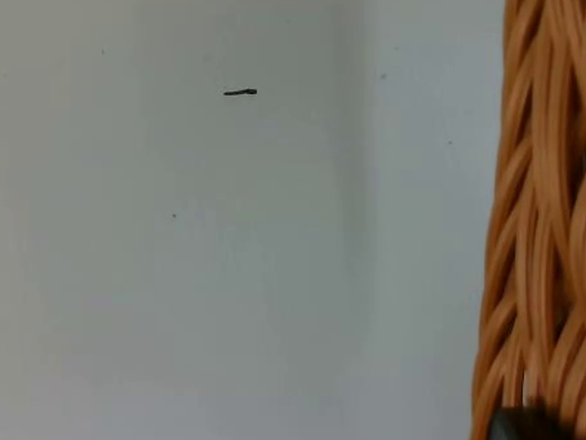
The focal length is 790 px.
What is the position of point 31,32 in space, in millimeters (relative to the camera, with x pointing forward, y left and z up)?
(288, 95, 68)

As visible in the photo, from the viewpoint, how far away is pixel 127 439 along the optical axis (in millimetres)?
323

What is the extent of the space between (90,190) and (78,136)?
2.1cm

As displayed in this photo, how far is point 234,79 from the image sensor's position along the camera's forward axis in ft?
1.064

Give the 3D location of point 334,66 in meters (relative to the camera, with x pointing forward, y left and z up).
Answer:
(0.343, -0.018, 0.066)

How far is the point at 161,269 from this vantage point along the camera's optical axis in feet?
1.051

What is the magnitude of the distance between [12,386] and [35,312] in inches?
1.17

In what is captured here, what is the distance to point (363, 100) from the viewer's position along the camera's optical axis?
35.1cm

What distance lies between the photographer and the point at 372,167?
35.8 centimetres

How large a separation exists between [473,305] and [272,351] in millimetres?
108

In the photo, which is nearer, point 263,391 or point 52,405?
point 52,405

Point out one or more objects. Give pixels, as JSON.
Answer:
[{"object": "basket wall", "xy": [580, 180]}]

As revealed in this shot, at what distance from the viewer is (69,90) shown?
0.972 feet

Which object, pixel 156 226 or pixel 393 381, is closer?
pixel 156 226

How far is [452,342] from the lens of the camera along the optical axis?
0.389 metres

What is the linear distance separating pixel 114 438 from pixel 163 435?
2.1 cm

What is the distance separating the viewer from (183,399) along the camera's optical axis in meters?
0.332
